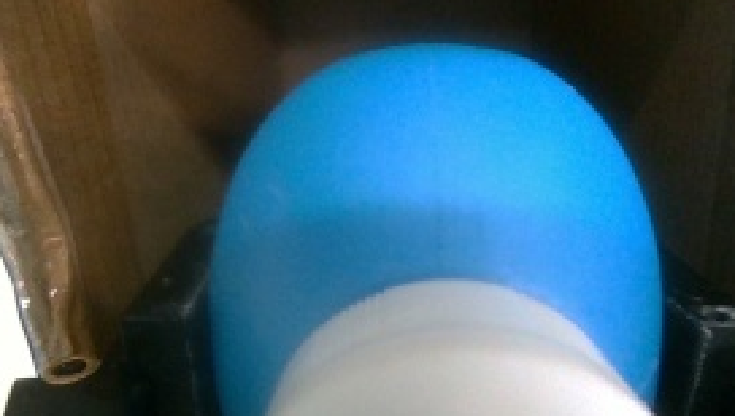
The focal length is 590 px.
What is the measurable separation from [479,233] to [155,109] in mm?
65

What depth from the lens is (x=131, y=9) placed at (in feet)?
0.321

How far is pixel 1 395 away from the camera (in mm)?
289

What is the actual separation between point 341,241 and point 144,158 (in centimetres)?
4.7

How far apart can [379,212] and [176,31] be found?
7.3cm

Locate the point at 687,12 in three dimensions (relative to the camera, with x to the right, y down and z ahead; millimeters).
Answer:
(56, -34, 105)

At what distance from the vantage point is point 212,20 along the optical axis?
14.3cm

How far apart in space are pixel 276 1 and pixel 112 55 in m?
0.135

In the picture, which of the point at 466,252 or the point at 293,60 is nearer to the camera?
the point at 466,252

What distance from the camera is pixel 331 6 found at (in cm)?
21.5

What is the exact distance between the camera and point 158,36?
0.109 metres

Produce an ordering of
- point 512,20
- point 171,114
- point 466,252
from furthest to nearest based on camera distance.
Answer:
1. point 512,20
2. point 171,114
3. point 466,252

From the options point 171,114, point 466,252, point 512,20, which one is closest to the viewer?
point 466,252

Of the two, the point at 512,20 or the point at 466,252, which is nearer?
the point at 466,252

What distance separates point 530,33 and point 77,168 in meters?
0.172

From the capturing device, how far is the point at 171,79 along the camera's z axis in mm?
113

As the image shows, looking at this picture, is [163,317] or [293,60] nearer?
[163,317]

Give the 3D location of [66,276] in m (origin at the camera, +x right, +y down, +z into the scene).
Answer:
(-0.038, 0.009, 0.073)

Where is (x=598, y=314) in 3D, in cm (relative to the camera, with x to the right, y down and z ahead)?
(2.8, 1.3, 7.2)

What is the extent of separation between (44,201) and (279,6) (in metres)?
0.163

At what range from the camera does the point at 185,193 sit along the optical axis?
0.098 metres

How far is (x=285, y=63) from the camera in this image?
221mm

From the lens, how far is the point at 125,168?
0.300ft
